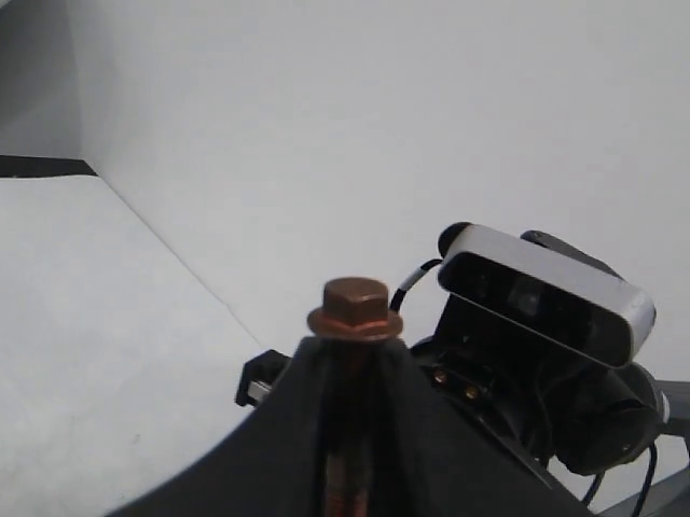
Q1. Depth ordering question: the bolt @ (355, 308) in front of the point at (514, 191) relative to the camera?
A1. Yes

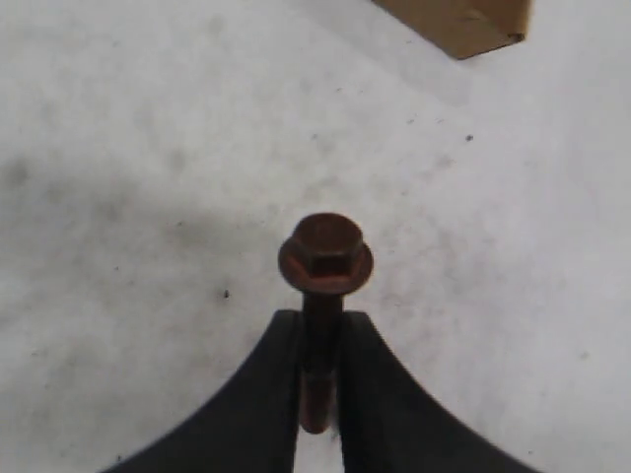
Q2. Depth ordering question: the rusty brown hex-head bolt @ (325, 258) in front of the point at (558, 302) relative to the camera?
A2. Yes

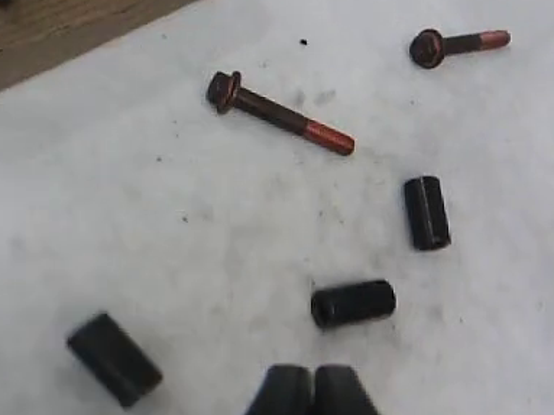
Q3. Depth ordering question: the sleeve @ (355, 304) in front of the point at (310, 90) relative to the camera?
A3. Yes

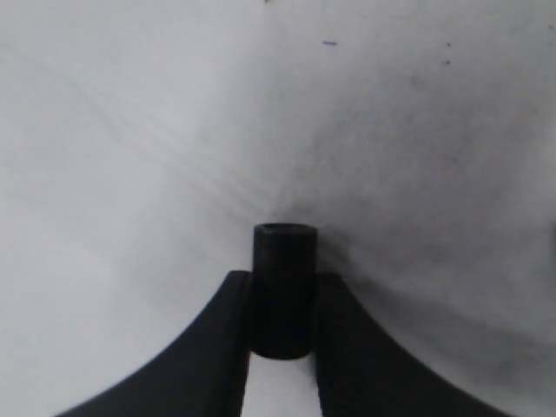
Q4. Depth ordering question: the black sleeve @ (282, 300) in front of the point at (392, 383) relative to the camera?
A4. No

